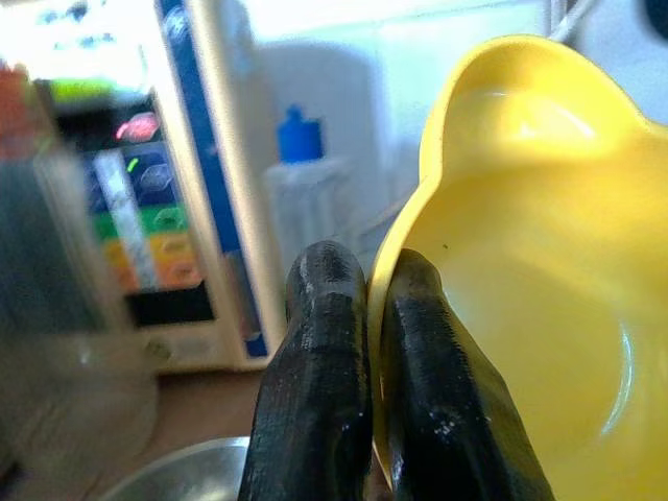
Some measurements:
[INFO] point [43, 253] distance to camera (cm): 25.5
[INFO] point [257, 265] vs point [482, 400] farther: point [257, 265]
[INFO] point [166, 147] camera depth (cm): 27.0
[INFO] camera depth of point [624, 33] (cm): 41.0
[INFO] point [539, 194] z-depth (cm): 13.8
